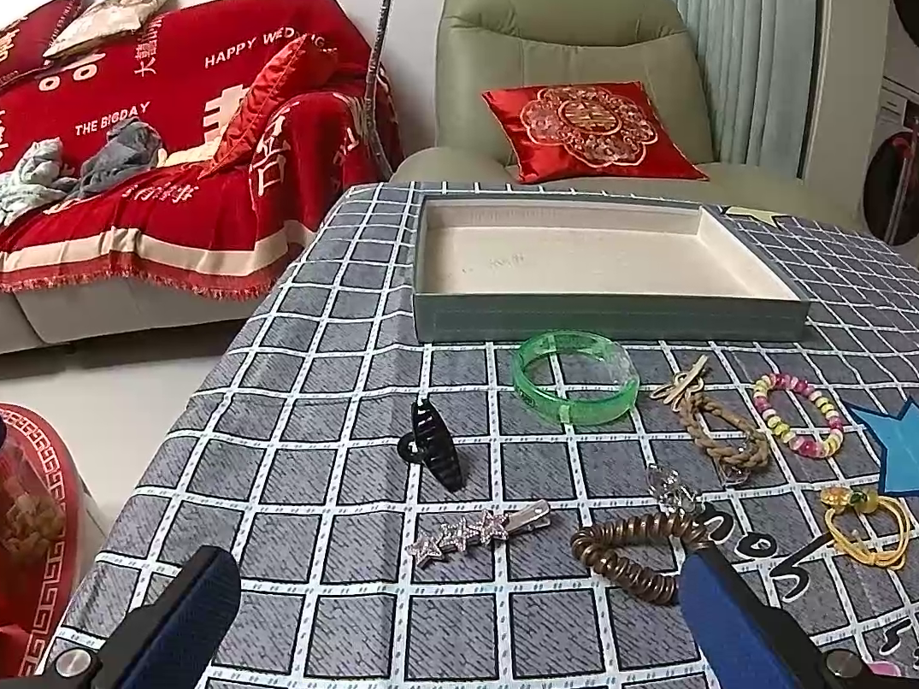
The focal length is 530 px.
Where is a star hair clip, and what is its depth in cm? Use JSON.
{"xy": [492, 526], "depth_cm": 22.5}
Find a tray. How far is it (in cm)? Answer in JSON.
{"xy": [502, 267], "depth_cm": 42.2}
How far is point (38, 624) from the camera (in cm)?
35.5
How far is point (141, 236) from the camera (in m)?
0.987
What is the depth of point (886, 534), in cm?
20.5
